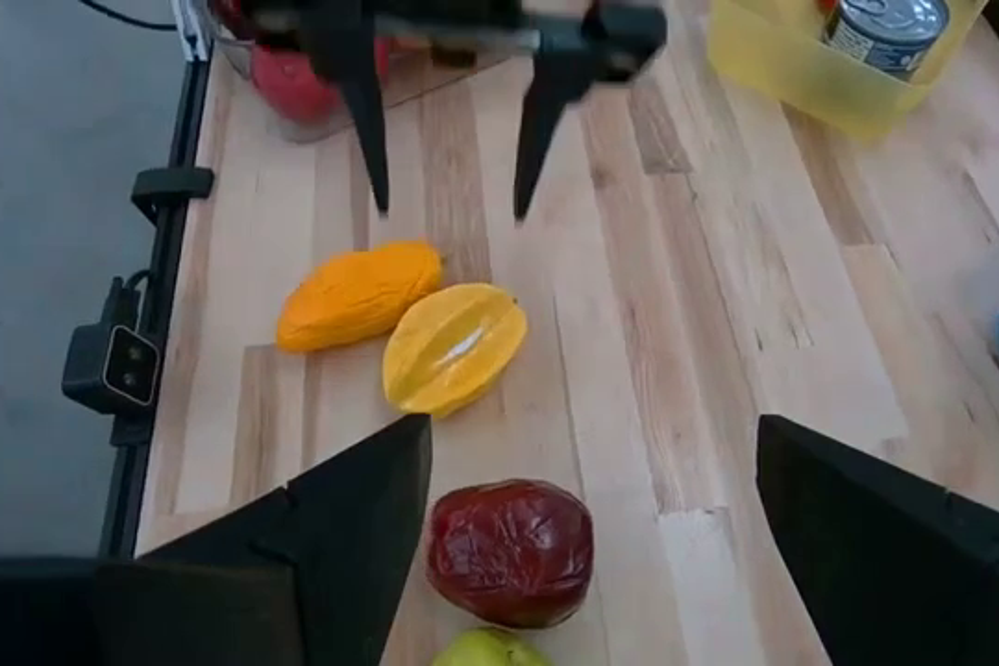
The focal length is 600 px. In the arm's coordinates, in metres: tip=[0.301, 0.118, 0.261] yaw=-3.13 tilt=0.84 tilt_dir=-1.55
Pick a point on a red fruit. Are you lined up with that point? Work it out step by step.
Red fruit: at (509, 557)
Going straight down, the gripper lands at: (564, 569)
Offset right in the picture ≈ -0.027 m
Offset up in the picture ≈ 0.005 m
Picture right, in the arm's axes = (cos(yaw), sin(yaw)) = (cos(-3.13), sin(-3.13)) = (-1.000, -0.012)
Picture up, in the arm's axes = (-sin(yaw), cos(yaw)) = (0.012, -1.000)
Move = offset right × picture right + offset up × picture up = -0.027 × (-1.000, -0.012) + 0.005 × (0.012, -1.000) = (0.027, -0.005) m
Goal = tip + move = (0.301, 0.118) + (0.027, -0.005) = (0.328, 0.113) m
Distance to move = √(0.027² + (-0.005)²) = 0.027 m
Lined up (within 0.02 m)? 0.027 ≥ 0.02, so no
